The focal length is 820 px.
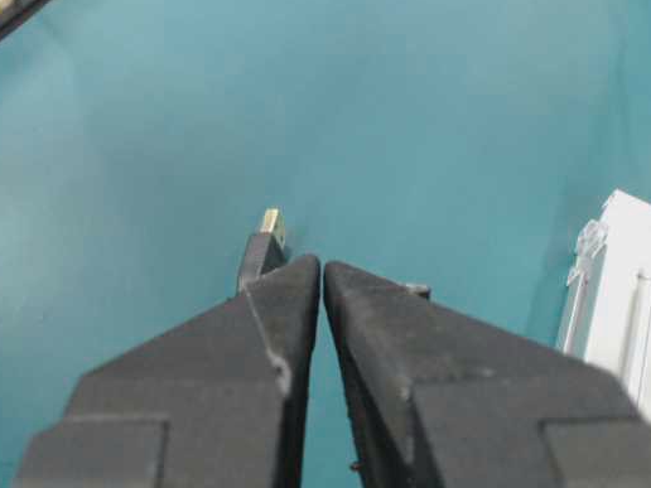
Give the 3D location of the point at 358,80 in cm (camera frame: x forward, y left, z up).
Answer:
(36.2, -1.5, 7.2)

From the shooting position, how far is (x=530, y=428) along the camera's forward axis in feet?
0.237

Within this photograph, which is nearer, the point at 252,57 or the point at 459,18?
the point at 252,57

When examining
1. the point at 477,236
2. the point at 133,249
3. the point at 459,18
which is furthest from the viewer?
the point at 459,18

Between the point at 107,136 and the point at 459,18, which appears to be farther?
the point at 459,18

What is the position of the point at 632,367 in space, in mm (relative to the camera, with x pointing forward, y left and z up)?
(261, -97, -39)

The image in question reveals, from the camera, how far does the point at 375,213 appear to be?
31.1 cm

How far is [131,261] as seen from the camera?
0.271 metres

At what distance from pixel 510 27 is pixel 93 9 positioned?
8.04 inches

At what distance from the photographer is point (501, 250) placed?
12.38 inches

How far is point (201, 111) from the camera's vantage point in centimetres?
32.5

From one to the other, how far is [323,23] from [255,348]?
1.039 ft

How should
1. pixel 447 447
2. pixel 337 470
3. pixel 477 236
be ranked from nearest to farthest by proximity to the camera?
1. pixel 447 447
2. pixel 337 470
3. pixel 477 236

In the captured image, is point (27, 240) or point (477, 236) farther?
point (477, 236)

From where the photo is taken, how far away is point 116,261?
270 mm

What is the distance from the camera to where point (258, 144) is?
1.053ft

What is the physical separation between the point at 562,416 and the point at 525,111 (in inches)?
12.53

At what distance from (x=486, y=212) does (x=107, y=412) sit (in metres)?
0.268

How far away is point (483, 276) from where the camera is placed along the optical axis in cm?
30.4

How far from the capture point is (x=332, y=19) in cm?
38.8

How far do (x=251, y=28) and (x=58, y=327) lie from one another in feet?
0.585

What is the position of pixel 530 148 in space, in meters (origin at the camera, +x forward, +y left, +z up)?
(0.358, -0.089, 0.042)

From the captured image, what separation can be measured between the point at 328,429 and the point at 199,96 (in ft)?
0.496
